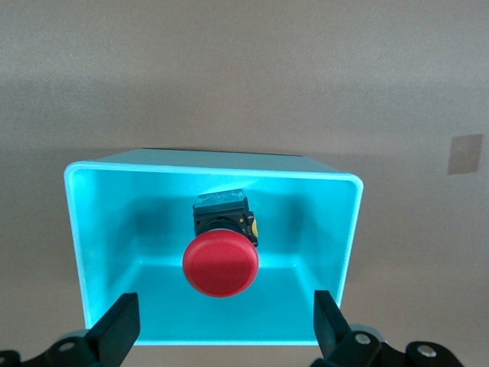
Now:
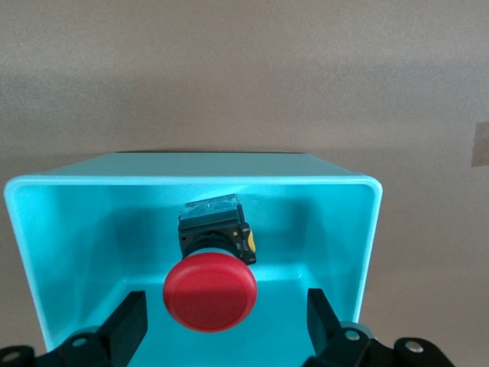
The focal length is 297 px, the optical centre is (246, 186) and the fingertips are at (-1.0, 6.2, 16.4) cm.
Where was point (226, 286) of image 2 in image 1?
[234, 257]
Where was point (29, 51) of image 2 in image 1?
[76, 61]
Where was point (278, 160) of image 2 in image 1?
[280, 160]
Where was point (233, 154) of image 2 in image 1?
[242, 154]
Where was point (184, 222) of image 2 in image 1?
[198, 210]
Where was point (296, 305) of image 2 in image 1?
[290, 289]
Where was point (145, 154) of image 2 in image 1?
[167, 150]
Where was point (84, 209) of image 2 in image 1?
[115, 194]
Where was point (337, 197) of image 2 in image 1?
[328, 194]
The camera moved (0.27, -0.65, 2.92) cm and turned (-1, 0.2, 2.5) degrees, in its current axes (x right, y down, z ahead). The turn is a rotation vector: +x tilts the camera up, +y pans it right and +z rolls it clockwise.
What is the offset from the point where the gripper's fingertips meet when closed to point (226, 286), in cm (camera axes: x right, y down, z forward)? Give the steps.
In image 1: (234, 257)
Lens distortion: small
Corrected for the turn = (234, 257) rotated by (1, -0.2, -2.5) degrees = (236, 252)
Disparity in y = 252 - 286 = -34 px
Pixels from centre = 252 - 186 = 66 px
Depth = (focal length · move down - pixels from centre · move ahead) / disparity = (297 · (-0.65) - 66 · 2.92) / (-34) = (-193.05 - 192.72) / (-34) = -385.77 / (-34) = 11.3 cm
Right of the camera = (x - centre x) · depth / focal length = (226 - 246) · 11.3 / 297 = -0.8 cm
Down from the camera = (y - centre y) · depth / focal length = (286 - 186) · 11.3 / 297 = 3.8 cm
From the fingertips = (right, down, depth) - fingertips = (-0.8, 3.8, 11.3) - (-1.0, 6.2, 16.4) = (0.2, -2.4, -5.1) cm
Between the fingers? no
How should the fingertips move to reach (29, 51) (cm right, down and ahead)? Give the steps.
In image 1: (76, 61)
Lens distortion: small
Corrected for the turn = (76, 61) rotated by (1, -0.2, -2.5) degrees = (68, 62)
Disparity in x = 68 - 29 = 39 px
Pixels from centre = 68 - 246 = -178 px
Depth = (focal length · move right - pixels from centre · move ahead) / disparity = (297 · 0.27 - (-178) · 2.92) / 39 = (80.19 - (-519.76)) / 39 = 599.95 / 39 = 15.4 cm
Right of the camera ≈ -11.4 cm
Down from the camera ≈ -7.1 cm
From the fingertips = (right, down, depth) - fingertips = (-11.4, -7.1, 15.4) - (-1.0, 6.2, 16.4) = (-10.4, -13.3, -1.0) cm
Between the fingers? no
